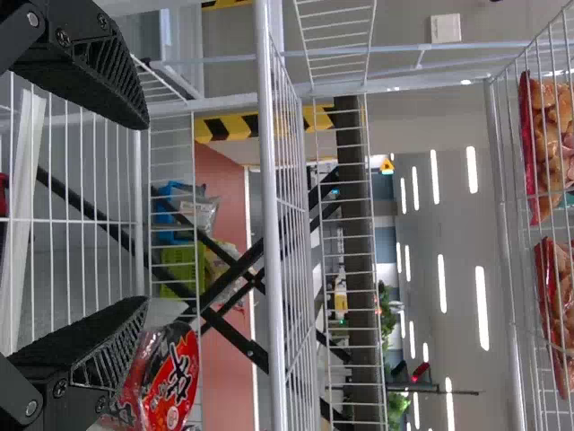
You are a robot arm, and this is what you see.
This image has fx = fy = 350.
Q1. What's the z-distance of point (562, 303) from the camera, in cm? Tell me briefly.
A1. From the viewpoint of this photo, point (562, 303) is 36.7 cm away.

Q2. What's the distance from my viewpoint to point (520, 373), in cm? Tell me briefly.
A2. From the lens, point (520, 373) is about 46.7 cm away.

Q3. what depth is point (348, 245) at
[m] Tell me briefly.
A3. Measured from the camera, point (348, 245) is 0.519 m away.

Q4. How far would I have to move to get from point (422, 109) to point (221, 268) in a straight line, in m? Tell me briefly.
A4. A string stretched from point (422, 109) to point (221, 268) would measure 1.035 m.

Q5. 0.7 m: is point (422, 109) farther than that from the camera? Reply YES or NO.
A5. YES

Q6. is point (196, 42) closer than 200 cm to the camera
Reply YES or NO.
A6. YES

